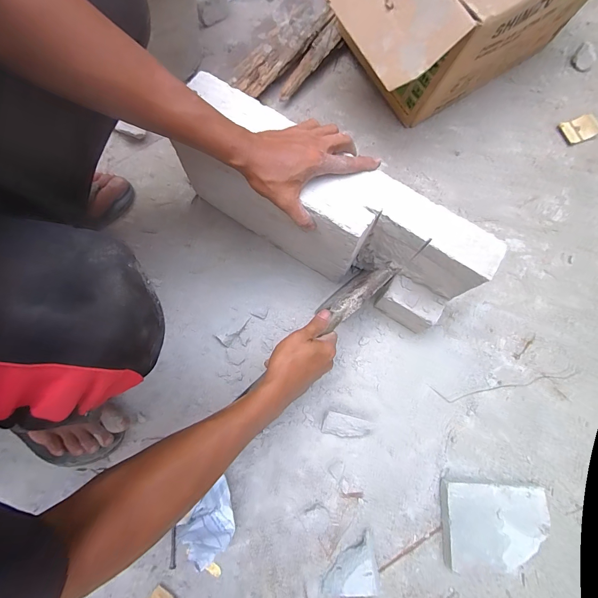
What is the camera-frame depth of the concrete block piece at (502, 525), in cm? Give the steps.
Opposite edges: (441, 525), (550, 525)
Real size across the line of sight ~ 16.6 cm
Size in the image = 550 - 441 = 109 px
Focal length ~ 330 px
Distance = focal length * real size / size in the image = 330 * 16.6 / 109 = 50.3 cm
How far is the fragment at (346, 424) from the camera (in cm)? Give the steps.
Opposite edges: (322, 420), (371, 433)
Real size across the line of sight ~ 7.9 cm
Size in the image = sqrt((371 - 322)**2 + (433 - 420)**2) = 51 px
Distance = focal length * real size / size in the image = 330 * 7.9 / 51 = 51.1 cm
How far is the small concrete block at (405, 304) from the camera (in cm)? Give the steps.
Opposite edges: (387, 288), (438, 321)
Real size across the line of sight ~ 10.3 cm
Size in the image = sqrt((438 - 387)**2 + (321 - 288)**2) = 61 px
Distance = focal length * real size / size in the image = 330 * 10.3 / 61 = 55.7 cm
